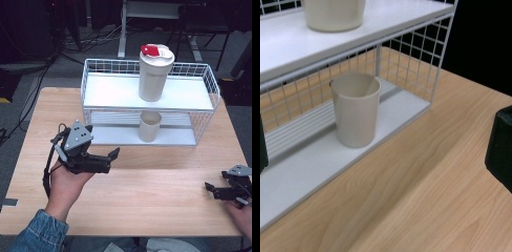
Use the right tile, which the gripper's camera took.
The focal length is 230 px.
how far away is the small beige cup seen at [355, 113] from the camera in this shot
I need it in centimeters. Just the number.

32.2

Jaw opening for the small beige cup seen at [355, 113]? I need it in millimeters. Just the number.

61

